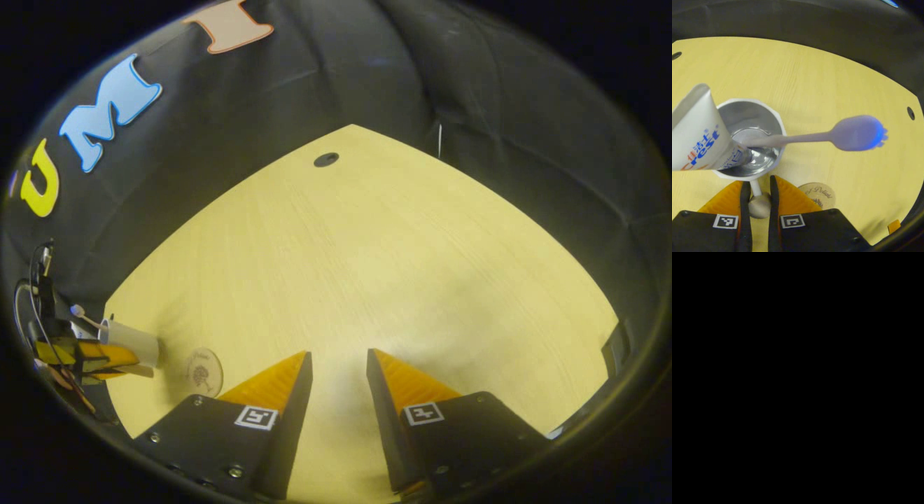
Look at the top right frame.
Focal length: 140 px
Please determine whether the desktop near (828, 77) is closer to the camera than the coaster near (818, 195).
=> nope
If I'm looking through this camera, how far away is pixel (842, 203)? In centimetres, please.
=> 22.3 cm
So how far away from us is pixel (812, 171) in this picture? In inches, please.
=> 9.3 in
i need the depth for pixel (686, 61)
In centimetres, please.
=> 28.7 cm
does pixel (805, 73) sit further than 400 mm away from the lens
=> nope
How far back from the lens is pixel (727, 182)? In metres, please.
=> 0.191 m
